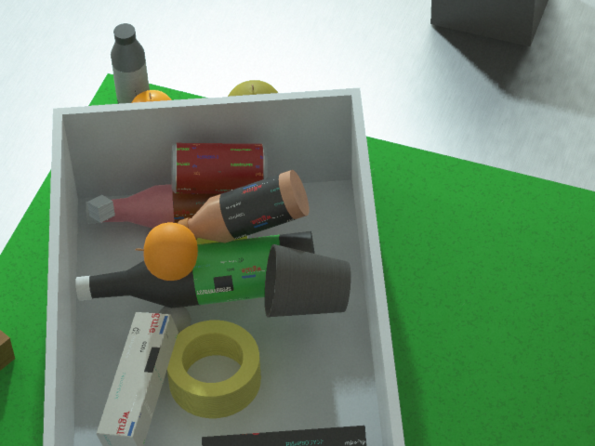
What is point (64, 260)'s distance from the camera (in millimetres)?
2221

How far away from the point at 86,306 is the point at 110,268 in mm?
66

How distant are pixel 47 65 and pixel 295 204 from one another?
4.954ft

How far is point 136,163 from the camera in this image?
2394mm

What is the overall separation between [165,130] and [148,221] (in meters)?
0.123

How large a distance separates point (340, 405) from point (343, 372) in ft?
0.166

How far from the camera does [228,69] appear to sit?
139.96 inches

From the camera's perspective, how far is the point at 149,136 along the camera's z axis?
235.4 cm

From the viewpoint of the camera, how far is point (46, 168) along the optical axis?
3398 mm

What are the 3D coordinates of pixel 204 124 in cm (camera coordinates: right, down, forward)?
(-12.1, -12.9, 234.5)

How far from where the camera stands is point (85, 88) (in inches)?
139.02

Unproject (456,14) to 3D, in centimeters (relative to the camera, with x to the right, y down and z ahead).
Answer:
(31.8, -41.7, 357.0)

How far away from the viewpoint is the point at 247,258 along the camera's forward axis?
221.2 centimetres

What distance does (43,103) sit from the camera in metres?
3.508

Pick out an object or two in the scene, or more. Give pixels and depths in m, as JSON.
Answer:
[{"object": "can", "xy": [216, 166], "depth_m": 2.302}]

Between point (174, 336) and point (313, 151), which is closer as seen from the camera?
point (174, 336)

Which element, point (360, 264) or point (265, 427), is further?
point (360, 264)
